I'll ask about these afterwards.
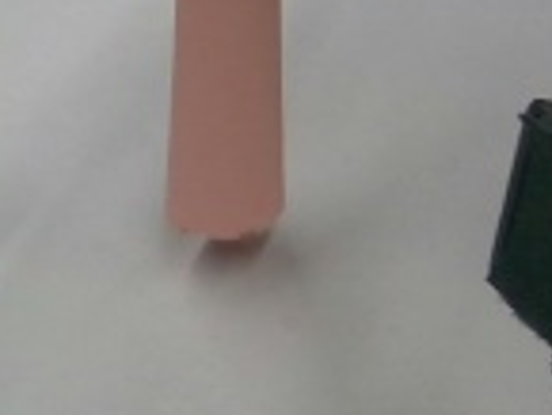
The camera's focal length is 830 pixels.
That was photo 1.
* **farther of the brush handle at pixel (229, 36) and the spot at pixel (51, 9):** The spot at pixel (51, 9)
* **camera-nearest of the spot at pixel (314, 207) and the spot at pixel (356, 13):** The spot at pixel (314, 207)
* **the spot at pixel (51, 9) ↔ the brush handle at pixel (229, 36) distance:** 202 millimetres
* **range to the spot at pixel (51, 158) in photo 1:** 271 millimetres
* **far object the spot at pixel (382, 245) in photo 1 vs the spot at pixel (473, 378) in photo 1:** The spot at pixel (382, 245) in photo 1
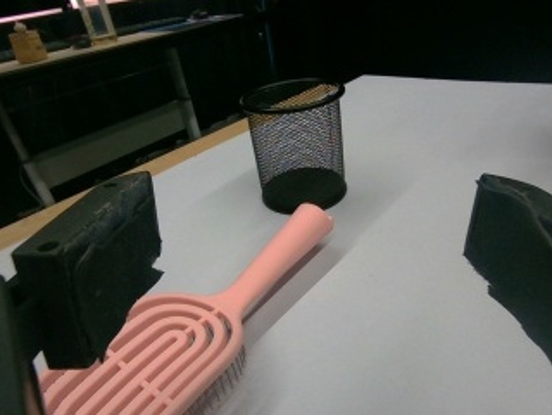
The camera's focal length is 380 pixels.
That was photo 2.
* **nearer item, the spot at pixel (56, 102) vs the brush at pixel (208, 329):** The brush at pixel (208, 329)
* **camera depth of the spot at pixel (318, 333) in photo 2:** 225 millimetres
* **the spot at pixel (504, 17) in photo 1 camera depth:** 322 millimetres
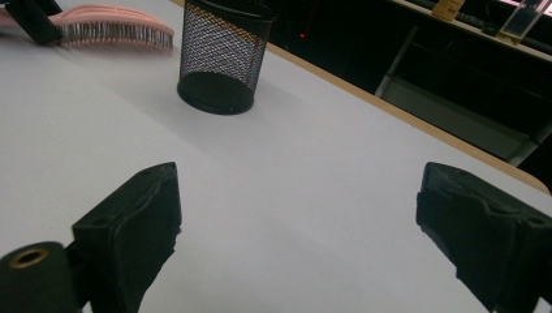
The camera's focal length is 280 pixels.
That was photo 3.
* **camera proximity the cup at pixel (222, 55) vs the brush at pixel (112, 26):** The cup
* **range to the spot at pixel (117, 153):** 208 millimetres
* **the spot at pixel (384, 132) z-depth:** 357 millimetres
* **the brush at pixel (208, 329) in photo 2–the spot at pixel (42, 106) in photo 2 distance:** 1710 millimetres
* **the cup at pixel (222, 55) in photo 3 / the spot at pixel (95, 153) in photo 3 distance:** 128 millimetres
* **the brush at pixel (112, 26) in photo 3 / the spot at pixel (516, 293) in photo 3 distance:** 395 millimetres
